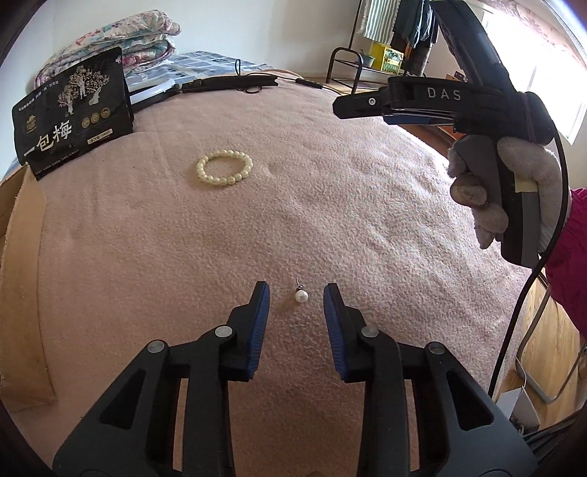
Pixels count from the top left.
1. Find a small pearl stud earring and give the pixel.
column 301, row 295
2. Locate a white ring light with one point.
not found
